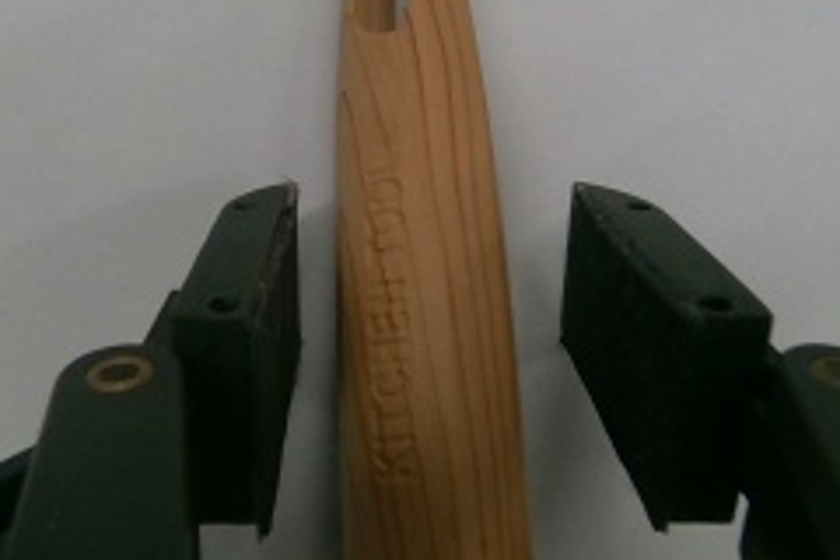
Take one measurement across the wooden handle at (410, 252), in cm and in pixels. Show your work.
Actual size ≈ 1.9 cm
Edges: (340, 257), (501, 246)
Size in the image = √((501 - 340)² + (257 - 246)²) = 161 px
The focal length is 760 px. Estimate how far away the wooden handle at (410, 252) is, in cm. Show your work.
Depth = focal length × actual size / size in the image = 760 × 1.9 / 161 = 9.0 cm
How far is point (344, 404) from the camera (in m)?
0.086
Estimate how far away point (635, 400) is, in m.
0.077
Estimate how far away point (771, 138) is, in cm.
11.6
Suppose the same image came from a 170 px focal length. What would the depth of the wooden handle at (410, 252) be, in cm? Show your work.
Depth = focal length × actual size / size in the image = 170 × 1.9 / 161 = 2.0 cm
